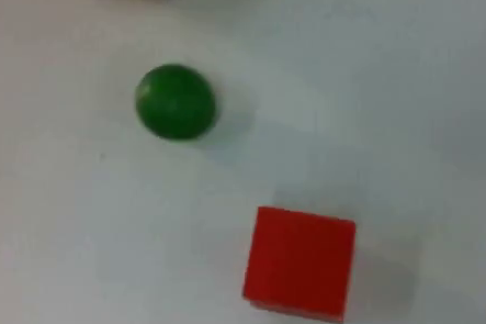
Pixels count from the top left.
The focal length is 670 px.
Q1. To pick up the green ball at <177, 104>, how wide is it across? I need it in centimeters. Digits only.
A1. 4.4

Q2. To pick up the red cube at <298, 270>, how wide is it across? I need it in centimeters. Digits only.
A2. 4.9

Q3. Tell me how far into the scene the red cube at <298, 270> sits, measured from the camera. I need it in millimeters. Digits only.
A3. 320

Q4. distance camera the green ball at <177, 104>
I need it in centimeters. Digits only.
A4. 36.3

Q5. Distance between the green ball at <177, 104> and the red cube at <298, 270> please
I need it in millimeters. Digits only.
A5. 117

